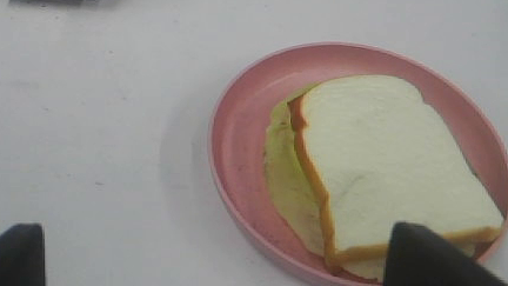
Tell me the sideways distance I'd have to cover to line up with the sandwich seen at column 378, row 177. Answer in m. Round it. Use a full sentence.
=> The lateral offset of the sandwich seen at column 378, row 177 from the gripper fingertips is 0.11 meters to the right.
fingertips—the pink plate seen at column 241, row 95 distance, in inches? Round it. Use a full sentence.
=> The distance from the fingertips to the pink plate seen at column 241, row 95 is 13 inches.
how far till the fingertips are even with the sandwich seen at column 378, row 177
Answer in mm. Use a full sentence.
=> The forward distance from the fingertips along the gripper's pointing direction to the sandwich seen at column 378, row 177 is 226 millimeters.
